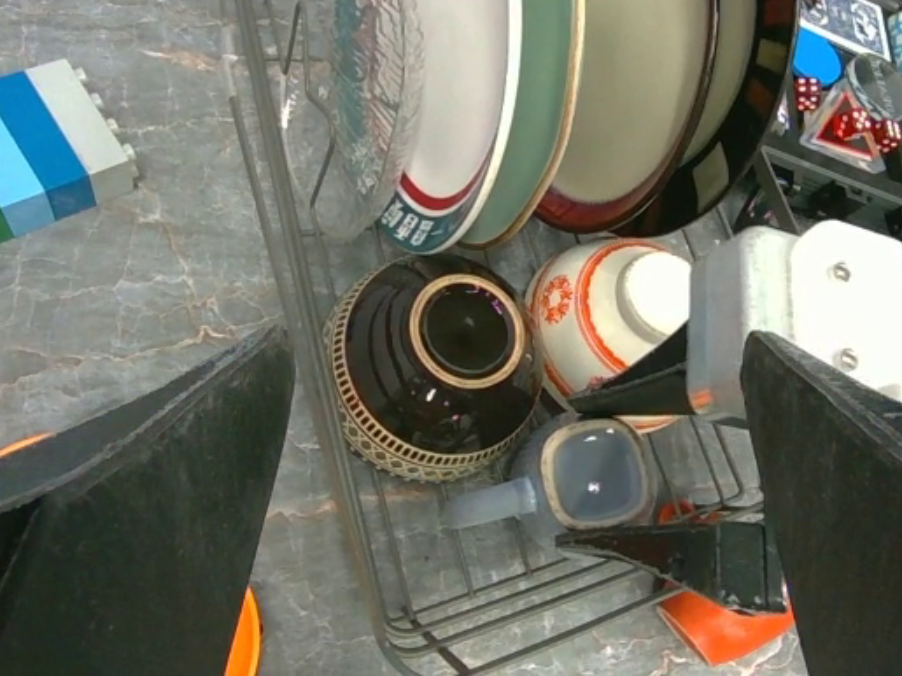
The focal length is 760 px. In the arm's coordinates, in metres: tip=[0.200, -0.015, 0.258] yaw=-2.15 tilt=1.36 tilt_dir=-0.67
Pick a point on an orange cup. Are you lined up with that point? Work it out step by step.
Orange cup: at (724, 633)
Going straight down, the gripper lands at: (337, 517)
Gap right in the picture: about 0.182 m
Gap up in the picture: about -0.052 m
Picture right, in the arm's axes = (cos(yaw), sin(yaw)) = (cos(-2.15), sin(-2.15)) = (-0.547, -0.837)
Picture up, in the arm's axes = (-sin(yaw), cos(yaw)) = (0.837, -0.547)
Move = gap right * picture right + gap up * picture up = 0.182 * (-0.547, -0.837) + (-0.052) * (0.837, -0.547) = (-0.143, -0.124) m
Target = tip + move = (0.200, -0.015) + (-0.143, -0.124) = (0.057, -0.139) m
Distance to move = sqrt((-0.143)^2 + (-0.124)^2) = 0.189 m
Lined up (within 0.02 m)? 0.189 >= 0.02, so no
